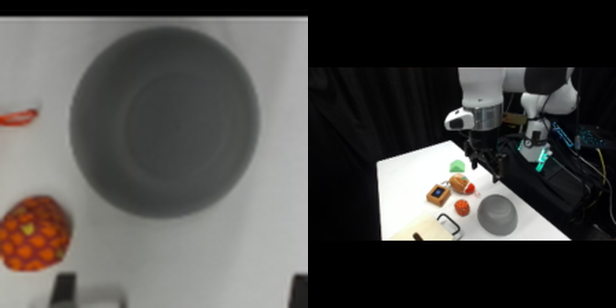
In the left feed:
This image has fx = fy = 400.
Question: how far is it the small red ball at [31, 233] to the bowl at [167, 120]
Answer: 14.7 cm

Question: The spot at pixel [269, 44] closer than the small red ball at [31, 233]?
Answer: No

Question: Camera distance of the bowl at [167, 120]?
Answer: 33.4 cm

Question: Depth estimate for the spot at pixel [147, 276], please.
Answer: 39.5 cm

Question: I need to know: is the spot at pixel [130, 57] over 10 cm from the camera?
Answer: Yes

